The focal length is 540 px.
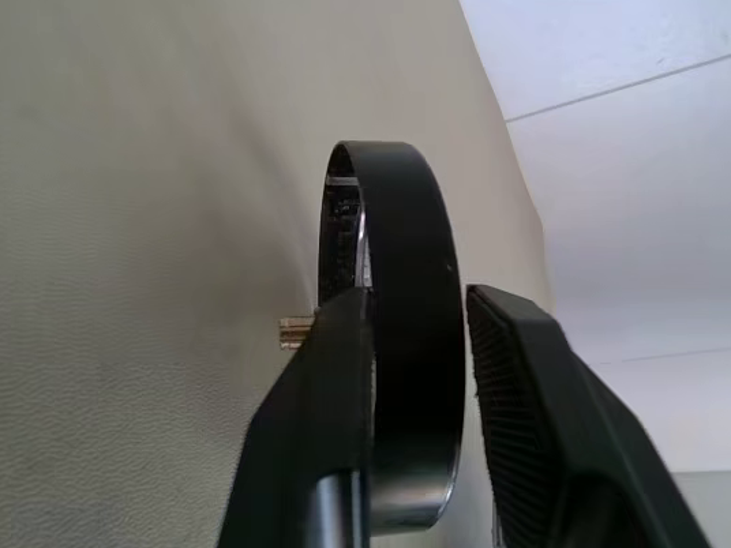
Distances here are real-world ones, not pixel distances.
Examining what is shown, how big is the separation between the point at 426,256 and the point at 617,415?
0.041 meters

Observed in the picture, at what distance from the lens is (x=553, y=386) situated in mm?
66

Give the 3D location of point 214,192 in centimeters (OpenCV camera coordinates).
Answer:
(-4.1, -2.2, 14.6)

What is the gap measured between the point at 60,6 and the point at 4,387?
8.1 cm

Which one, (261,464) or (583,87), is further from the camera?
(583,87)

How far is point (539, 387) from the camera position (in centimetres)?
6.6

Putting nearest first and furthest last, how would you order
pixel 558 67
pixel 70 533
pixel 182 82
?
pixel 70 533 < pixel 182 82 < pixel 558 67

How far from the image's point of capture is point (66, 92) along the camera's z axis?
0.109 m

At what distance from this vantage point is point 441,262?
95 millimetres

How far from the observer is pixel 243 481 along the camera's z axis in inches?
2.44

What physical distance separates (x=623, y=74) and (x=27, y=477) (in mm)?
725

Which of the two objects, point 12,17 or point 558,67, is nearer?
point 12,17

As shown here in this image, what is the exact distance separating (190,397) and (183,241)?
0.122 ft

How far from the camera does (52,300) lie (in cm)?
9.8

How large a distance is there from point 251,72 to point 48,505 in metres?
0.136

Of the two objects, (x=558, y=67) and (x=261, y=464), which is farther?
(x=558, y=67)

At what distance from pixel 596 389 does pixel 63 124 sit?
0.108 metres

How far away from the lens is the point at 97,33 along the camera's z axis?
12.0 centimetres

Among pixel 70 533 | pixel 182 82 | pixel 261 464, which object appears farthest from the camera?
pixel 182 82

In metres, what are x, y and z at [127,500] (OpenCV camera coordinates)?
(-0.045, 0.043, 0.101)

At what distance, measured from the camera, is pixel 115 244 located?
0.367 feet

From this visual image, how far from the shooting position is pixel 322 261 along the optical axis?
17.4 centimetres

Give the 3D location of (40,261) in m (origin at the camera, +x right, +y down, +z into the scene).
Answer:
(-0.060, -0.002, 0.097)
